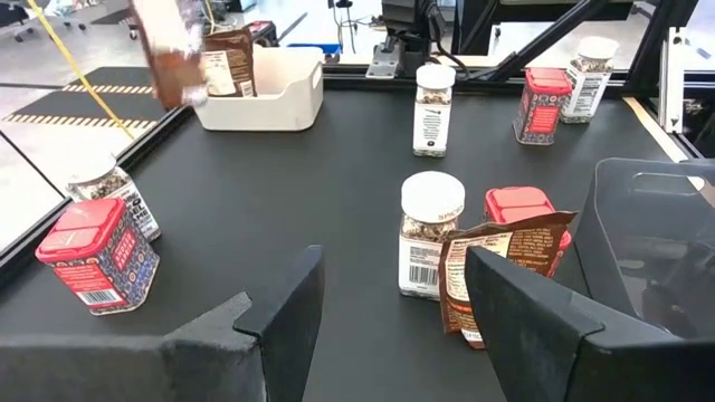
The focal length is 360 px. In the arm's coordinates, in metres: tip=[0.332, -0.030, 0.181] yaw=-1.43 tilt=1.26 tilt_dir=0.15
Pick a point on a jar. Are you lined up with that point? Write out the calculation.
Jar: pixel (430, 228)
Spot straight below the gripper: below the image
Offset right in the image ≈ 0.036 m
Offset up in the image ≈ 0.119 m
Image right, in the arm's axes = (cos(yaw), sin(yaw)) = (cos(-1.43), sin(-1.43)) = (0.140, -0.990)
Image up, in the arm's axes = (-sin(yaw), cos(yaw)) = (0.990, 0.140)
Move = offset right × image right + offset up × image up = 0.036 × (0.140, -0.990) + 0.119 × (0.990, 0.140) = (0.123, -0.019) m
Target = tip + move = (0.332, -0.030) + (0.123, -0.019) = (0.455, -0.049) m
Distance to move = √(0.123² + (-0.019)²) = 0.124 m
Lined up (within 0.02 m)? 0.124 ≥ 0.02, so no
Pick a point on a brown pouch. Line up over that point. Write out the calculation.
Brown pouch: pixel (456, 284)
Spot straight below the gripper: below the image
Offset right in the image ≈ 0.053 m
Offset up in the image ≈ 0.093 m
Image right, in the arm's axes = (cos(yaw), sin(yaw)) = (cos(-1.43), sin(-1.43)) = (0.140, -0.990)
Image up, in the arm's axes = (-sin(yaw), cos(yaw)) = (0.990, 0.140)
Move = offset right × image right + offset up × image up = 0.053 × (0.140, -0.990) + 0.093 × (0.990, 0.140) = (0.099, -0.039) m
Target = tip + move = (0.332, -0.030) + (0.099, -0.039) = (0.431, -0.069) m
Distance to move = √(0.099² + (-0.039)²) = 0.106 m
Already lined up (within 0.02 m)? 0.106 ≥ 0.02, so no
